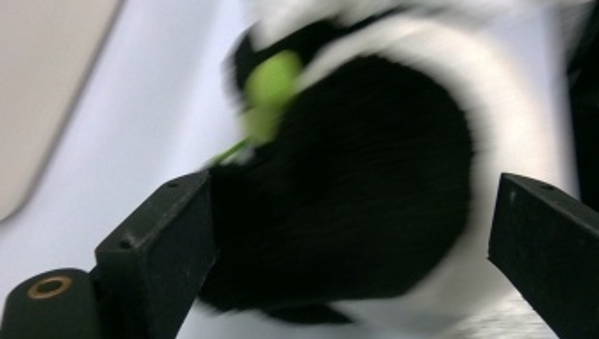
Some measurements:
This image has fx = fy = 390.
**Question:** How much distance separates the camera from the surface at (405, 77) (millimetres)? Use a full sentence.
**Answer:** The distance from the camera to the surface at (405, 77) is 120 millimeters.

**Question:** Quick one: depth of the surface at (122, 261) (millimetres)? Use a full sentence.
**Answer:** Looking through the camera, the surface at (122, 261) is about 65 millimeters away.

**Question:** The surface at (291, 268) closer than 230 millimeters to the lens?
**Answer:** Yes.

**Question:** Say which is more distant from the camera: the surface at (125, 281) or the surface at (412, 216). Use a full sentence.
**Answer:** Between the surface at (412, 216) and the surface at (125, 281), the one that lies farther from the camera is the surface at (412, 216).

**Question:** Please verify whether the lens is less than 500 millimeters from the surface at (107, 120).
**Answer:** Yes.

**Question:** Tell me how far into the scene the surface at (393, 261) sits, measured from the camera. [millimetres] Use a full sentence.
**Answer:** From the lens, the surface at (393, 261) is about 112 millimeters away.

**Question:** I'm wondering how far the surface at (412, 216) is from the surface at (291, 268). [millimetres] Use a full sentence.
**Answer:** The Euclidean distance from the surface at (291, 268) to the surface at (412, 216) measures 39 millimeters.

